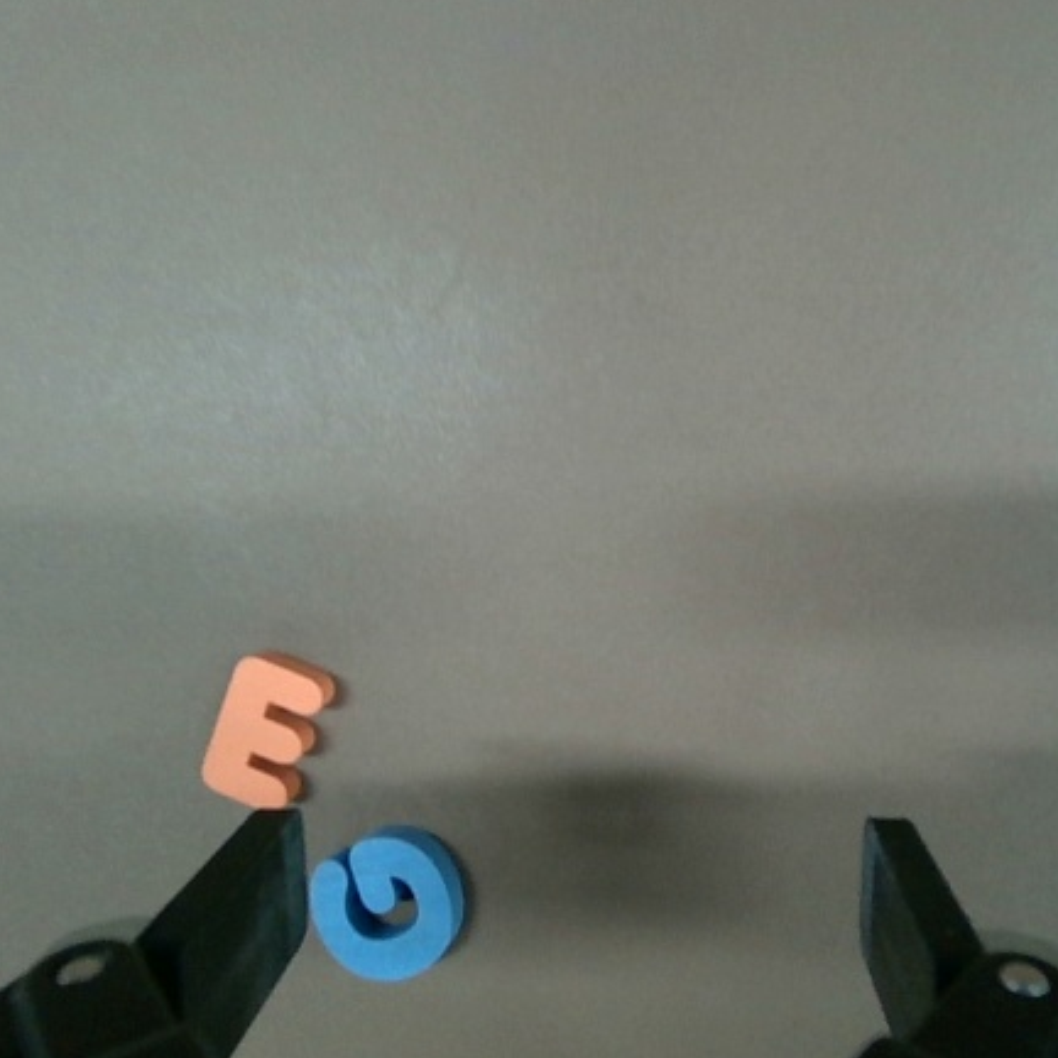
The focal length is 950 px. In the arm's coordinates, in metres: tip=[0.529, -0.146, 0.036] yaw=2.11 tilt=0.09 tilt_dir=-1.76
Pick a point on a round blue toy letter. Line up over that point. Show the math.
Round blue toy letter: pixel (395, 865)
Spot straight below the gripper: (611, 782)
Gap right in the image ≈ -0.046 m
Gap up in the image ≈ -0.015 m
Image right, in the arm's axes = (cos(yaw), sin(yaw)) = (cos(2.11), sin(2.11)) = (-0.513, 0.858)
Image up, in the arm's axes = (-sin(yaw), cos(yaw)) = (-0.858, -0.513)
Move = gap right × image right + gap up × image up = -0.046 × (-0.513, 0.858) + (-0.015) × (-0.858, -0.513) = (0.036, -0.032) m
New position = tip + move = (0.529, -0.146) + (0.036, -0.032) = (0.565, -0.178) m
Distance to move = √(0.036² + (-0.032)²) = 0.048 m
Lined up to begin with (within 0.02 m)? 0.048 ≥ 0.02, so no
